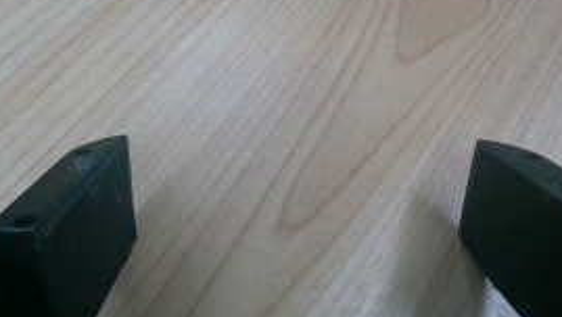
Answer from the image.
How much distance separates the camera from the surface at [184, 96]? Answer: 11.8 centimetres
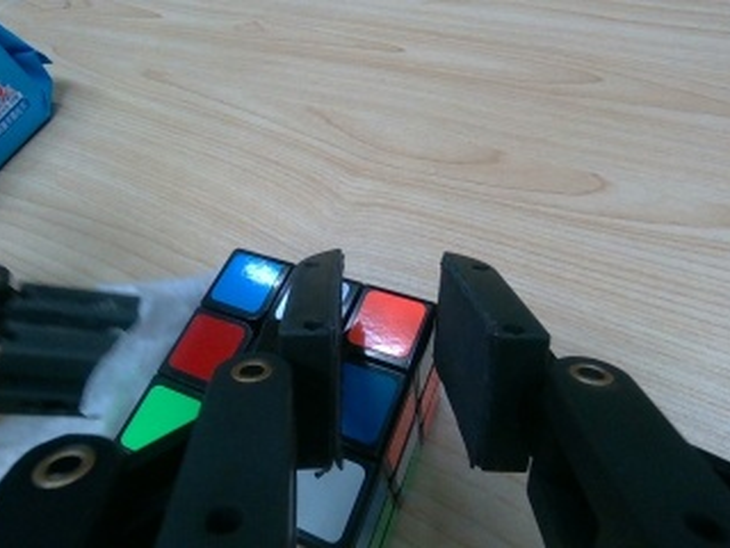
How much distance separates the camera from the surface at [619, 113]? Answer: 21.6 centimetres
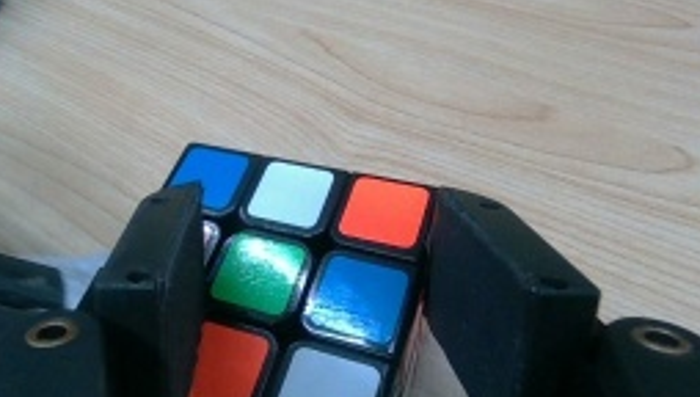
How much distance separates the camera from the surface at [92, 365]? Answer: 5.8 centimetres
